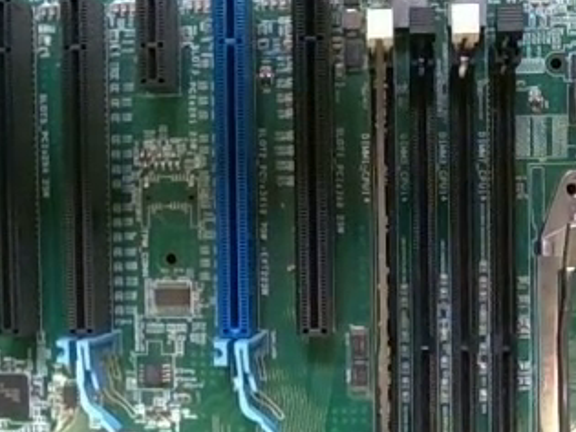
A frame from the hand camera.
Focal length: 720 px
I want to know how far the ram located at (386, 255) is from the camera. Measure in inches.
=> 7.4 in
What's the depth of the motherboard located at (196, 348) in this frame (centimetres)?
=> 19.8 cm
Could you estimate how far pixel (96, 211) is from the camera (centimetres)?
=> 19.7 cm
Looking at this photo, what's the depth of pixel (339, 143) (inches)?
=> 7.6 in
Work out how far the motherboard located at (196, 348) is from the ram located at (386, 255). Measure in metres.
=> 0.058 m
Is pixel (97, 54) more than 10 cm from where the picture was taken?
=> Yep
